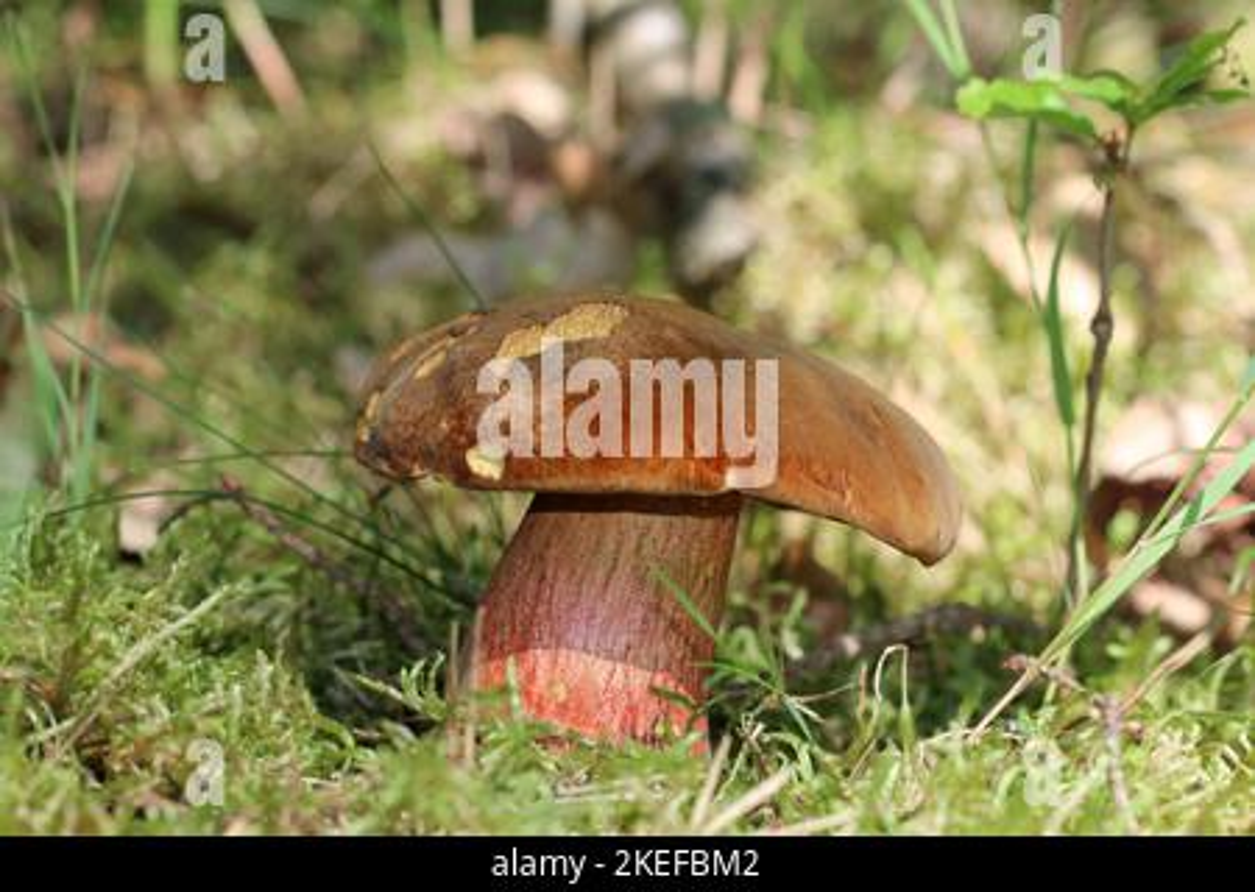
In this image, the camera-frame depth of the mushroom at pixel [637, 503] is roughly 46 cm.
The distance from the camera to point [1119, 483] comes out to 60 cm.
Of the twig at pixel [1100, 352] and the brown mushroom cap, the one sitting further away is the twig.
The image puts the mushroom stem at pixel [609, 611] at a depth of 46 cm.
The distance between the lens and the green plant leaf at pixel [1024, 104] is 44 cm.
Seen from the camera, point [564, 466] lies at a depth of 40 cm.
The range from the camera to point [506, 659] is 46 cm.
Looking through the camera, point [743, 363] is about 42 cm away.
